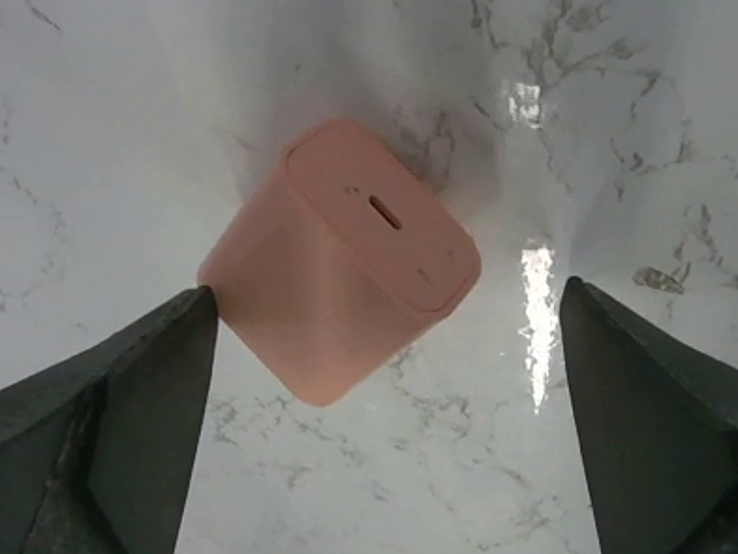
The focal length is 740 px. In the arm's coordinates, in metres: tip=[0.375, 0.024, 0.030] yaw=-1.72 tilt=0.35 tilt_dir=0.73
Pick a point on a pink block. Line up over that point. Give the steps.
Pink block: pixel (340, 260)
Going straight down, the gripper lands at: (387, 297)
Offset right in the picture ≈ -0.004 m
Offset up in the picture ≈ 0.020 m
Picture right, in the arm's axes = (cos(yaw), sin(yaw)) = (cos(-1.72), sin(-1.72)) = (-0.149, -0.989)
Picture up, in the arm's axes = (-sin(yaw), cos(yaw)) = (0.989, -0.149)
Move = offset right · picture right + offset up · picture up = -0.004 · (-0.149, -0.989) + 0.020 · (0.989, -0.149) = (0.020, 0.001) m
Goal = tip + move = (0.375, 0.024) + (0.020, 0.001) = (0.395, 0.025) m
Distance to move = √(0.020² + 0.001²) = 0.02002 m
Lined up already (within 0.02 m)? 0.02002 ≥ 0.02, so no
